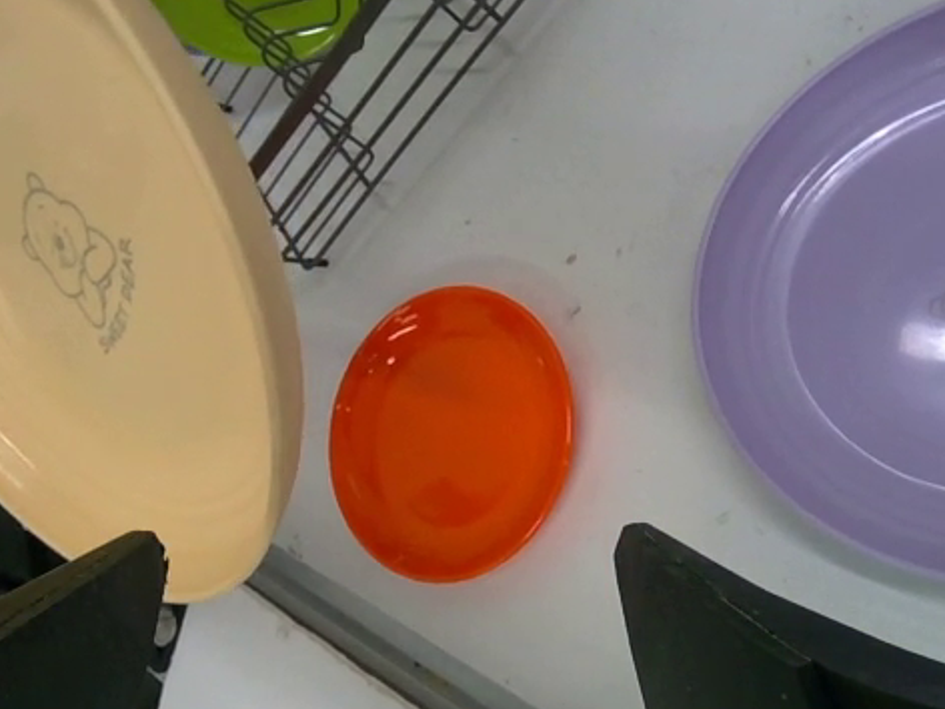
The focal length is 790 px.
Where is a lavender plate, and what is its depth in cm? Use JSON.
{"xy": [913, 315], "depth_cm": 27.5}
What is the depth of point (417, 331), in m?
0.428
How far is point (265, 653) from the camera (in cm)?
48.1
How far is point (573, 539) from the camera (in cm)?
36.8
